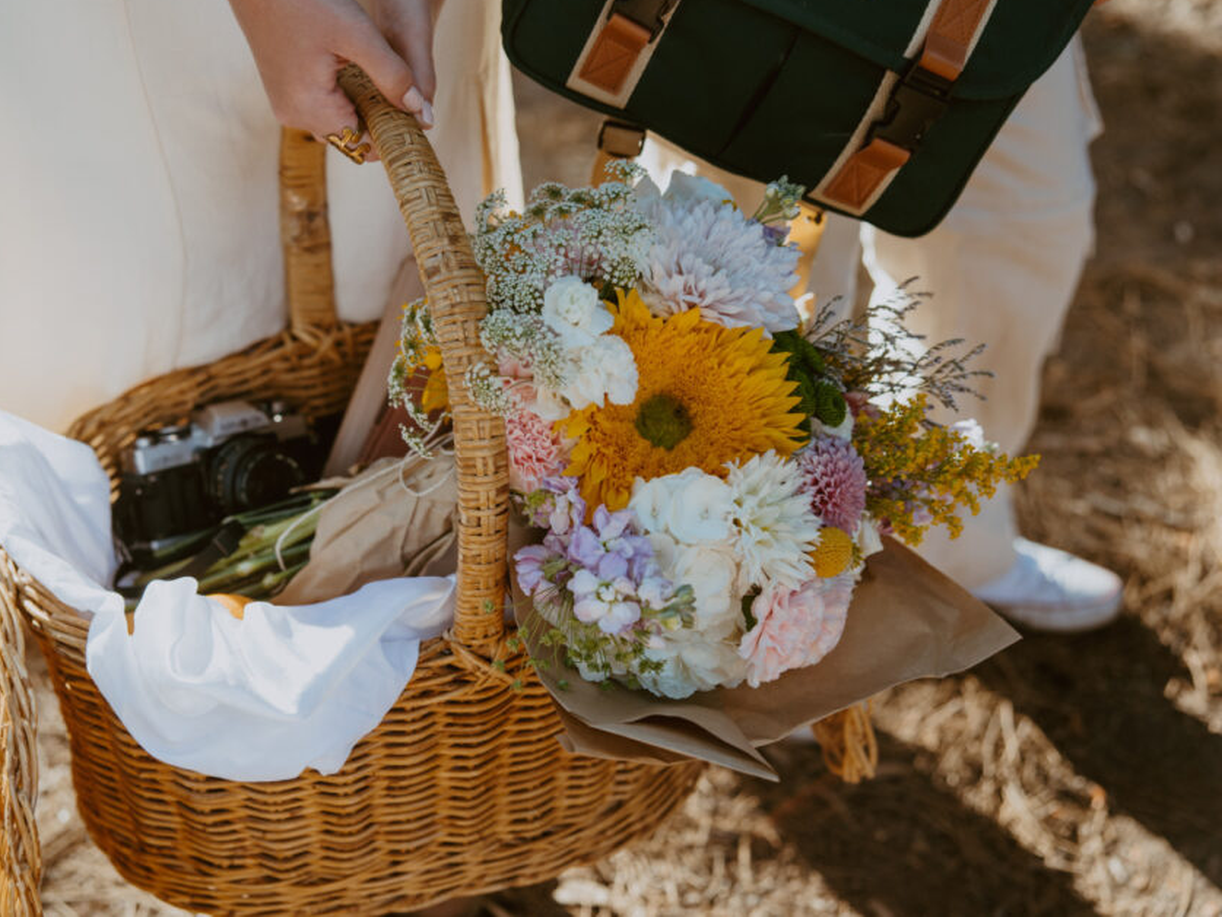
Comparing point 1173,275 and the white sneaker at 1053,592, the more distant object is point 1173,275.
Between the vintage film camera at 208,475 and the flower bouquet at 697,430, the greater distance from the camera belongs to the vintage film camera.
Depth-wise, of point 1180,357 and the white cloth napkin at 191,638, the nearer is the white cloth napkin at 191,638.
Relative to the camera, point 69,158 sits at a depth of 1.2 m.
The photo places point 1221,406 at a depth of 1.7 m.
